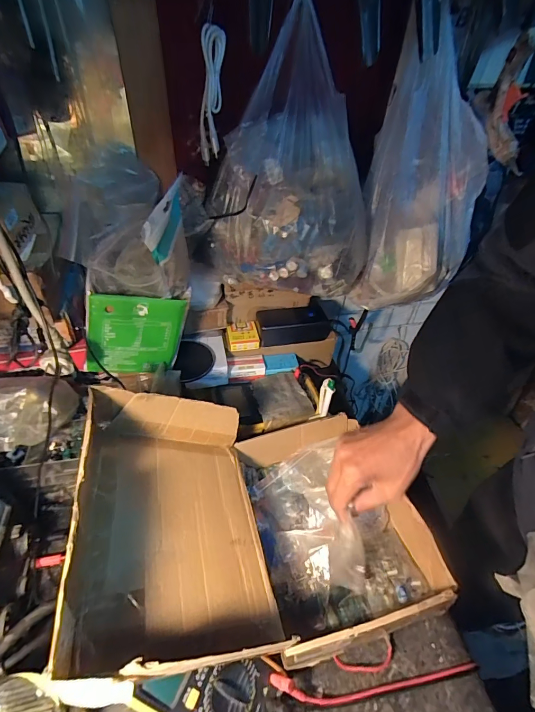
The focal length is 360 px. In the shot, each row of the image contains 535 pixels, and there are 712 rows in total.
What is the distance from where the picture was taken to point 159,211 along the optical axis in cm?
40.9

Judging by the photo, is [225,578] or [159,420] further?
[159,420]

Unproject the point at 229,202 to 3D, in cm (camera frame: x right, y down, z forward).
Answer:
(-5.6, -22.4, 52.4)

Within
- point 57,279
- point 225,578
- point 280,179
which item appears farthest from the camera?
point 57,279

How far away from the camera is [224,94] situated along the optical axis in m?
0.488

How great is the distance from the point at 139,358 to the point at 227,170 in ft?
0.968

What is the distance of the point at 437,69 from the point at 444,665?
70.9cm

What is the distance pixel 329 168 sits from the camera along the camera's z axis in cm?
46.4

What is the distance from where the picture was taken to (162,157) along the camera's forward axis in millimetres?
548

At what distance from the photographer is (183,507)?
0.409 meters

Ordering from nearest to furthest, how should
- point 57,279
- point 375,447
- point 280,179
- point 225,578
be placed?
point 225,578 < point 375,447 < point 280,179 < point 57,279

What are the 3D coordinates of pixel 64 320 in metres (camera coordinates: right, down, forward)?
(-0.307, -0.054, 0.544)

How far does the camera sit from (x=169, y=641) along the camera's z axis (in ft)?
1.002

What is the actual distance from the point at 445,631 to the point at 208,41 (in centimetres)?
74.9

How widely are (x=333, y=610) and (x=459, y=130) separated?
0.625 m

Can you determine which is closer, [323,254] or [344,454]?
[344,454]

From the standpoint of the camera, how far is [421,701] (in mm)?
387

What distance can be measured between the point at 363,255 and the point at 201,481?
1.272ft

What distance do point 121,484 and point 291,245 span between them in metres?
0.355

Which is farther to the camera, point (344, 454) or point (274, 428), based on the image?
point (274, 428)

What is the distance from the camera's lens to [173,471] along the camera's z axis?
17.24 inches

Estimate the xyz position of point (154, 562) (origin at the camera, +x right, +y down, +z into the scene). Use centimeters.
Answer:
(-11.0, 20.1, 35.5)

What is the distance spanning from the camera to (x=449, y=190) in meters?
0.521
